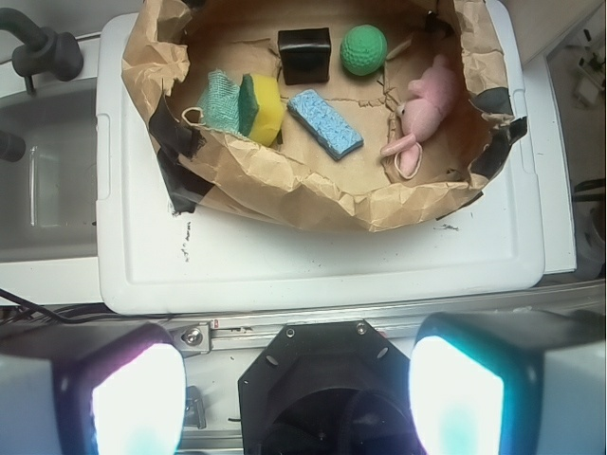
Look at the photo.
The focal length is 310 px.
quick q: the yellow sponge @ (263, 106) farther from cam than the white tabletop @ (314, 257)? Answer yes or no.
no
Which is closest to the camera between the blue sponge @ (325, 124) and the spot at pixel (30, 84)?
the blue sponge @ (325, 124)
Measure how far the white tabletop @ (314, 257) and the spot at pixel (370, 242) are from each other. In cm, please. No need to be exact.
5 centimetres
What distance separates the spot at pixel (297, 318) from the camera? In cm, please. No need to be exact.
30 centimetres
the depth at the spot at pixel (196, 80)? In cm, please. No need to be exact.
29 centimetres
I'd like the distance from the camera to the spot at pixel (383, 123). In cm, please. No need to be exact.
29 centimetres
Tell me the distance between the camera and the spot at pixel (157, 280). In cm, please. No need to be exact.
30 centimetres
